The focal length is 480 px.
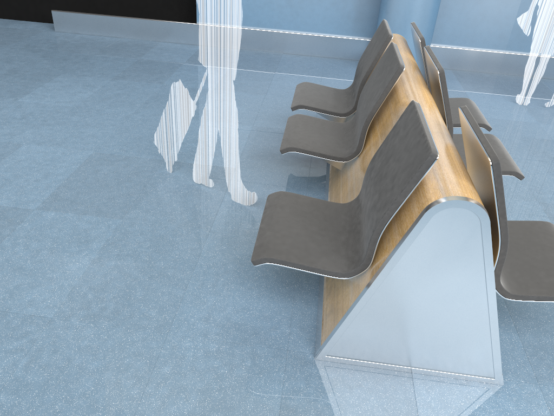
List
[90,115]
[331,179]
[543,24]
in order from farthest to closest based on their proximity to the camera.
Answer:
[543,24]
[90,115]
[331,179]

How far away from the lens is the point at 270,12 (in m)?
5.52

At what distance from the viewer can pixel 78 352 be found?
1853mm

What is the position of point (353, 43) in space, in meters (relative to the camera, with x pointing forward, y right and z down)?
(5.56, 0.88, -1.91)

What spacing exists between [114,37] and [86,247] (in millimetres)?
4259

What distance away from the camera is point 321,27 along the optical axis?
5.54m

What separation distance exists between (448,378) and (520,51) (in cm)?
479

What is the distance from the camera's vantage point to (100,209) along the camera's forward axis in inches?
106

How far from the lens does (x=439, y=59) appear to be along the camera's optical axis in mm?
5544

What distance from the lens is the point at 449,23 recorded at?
535 cm

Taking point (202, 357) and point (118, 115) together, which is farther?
point (118, 115)

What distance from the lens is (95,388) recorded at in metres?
1.73

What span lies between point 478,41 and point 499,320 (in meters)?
4.24

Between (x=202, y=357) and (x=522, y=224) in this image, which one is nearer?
(x=202, y=357)

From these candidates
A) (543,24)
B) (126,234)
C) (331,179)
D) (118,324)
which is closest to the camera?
(118,324)

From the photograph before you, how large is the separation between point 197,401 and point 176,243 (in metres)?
0.95

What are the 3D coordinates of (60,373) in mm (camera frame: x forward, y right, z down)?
(1768, -797, 609)

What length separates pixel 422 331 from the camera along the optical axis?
1.76 meters

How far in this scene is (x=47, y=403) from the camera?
166 centimetres

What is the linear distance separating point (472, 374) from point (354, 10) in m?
4.57

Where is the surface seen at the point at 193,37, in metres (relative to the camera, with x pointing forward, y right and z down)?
(5.74, -1.00, -2.04)

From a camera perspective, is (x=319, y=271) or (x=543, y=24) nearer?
(x=319, y=271)

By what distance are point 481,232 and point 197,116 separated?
9.35 feet
